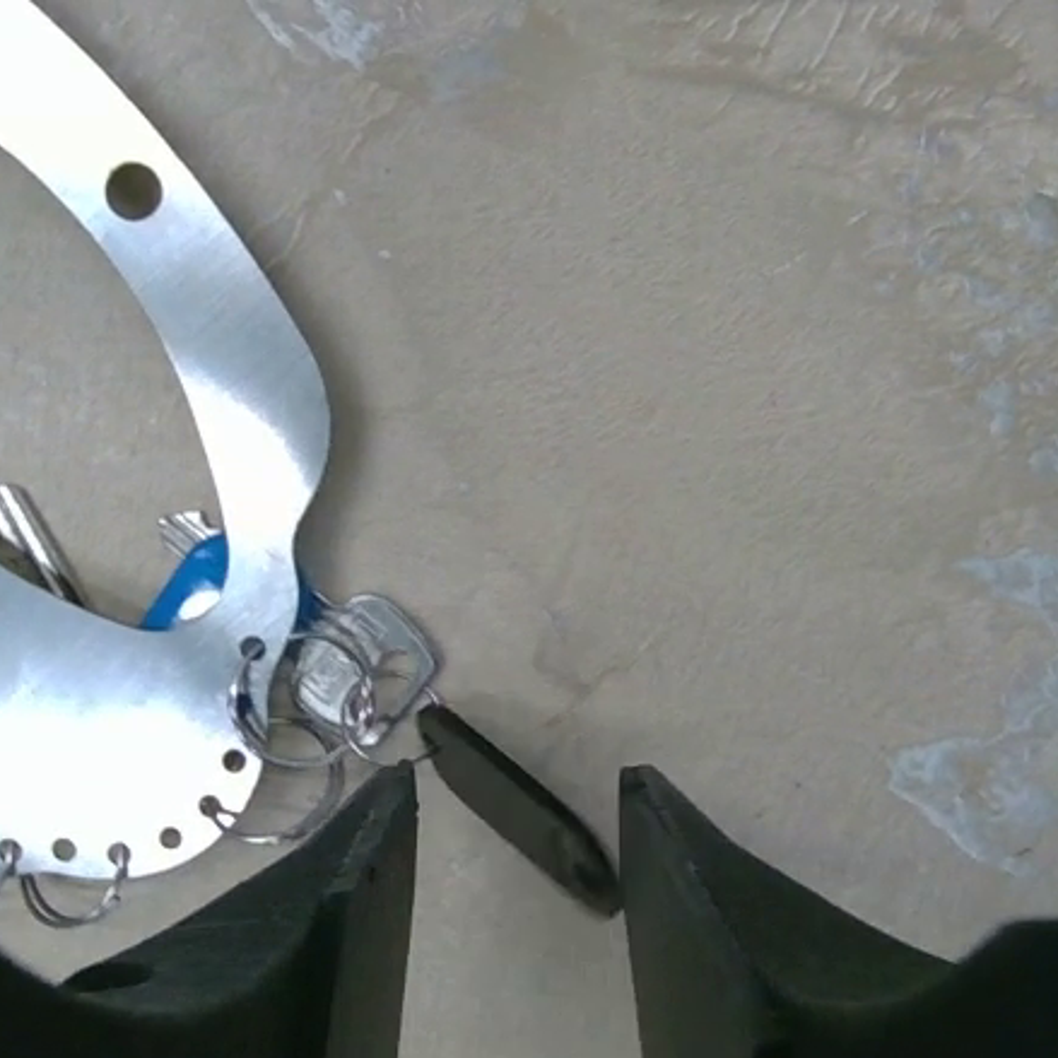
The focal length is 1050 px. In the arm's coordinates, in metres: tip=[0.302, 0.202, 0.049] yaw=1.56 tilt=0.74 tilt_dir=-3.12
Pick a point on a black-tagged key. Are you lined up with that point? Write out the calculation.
Black-tagged key: at (524, 813)
Spot straight below the gripper: (528, 727)
Error right in the image ~ -0.001 m
Error up in the image ~ -0.013 m
Image right, in the arm's axes = (cos(yaw), sin(yaw)) = (cos(1.56), sin(1.56)) = (0.011, 1.000)
Image up, in the arm's axes = (-sin(yaw), cos(yaw)) = (-1.000, 0.011)
Move = error right * image right + error up * image up = -0.001 * (0.011, 1.000) + (-0.013) * (-1.000, 0.011) = (0.013, -0.001) m
Target = tip + move = (0.302, 0.202) + (0.013, -0.001) = (0.315, 0.201) m
Length of the move = sqrt(0.013**2 + (-0.001)**2) = 0.013 m
Lined up (within 0.02 m)? 0.013 < 0.02, so yes
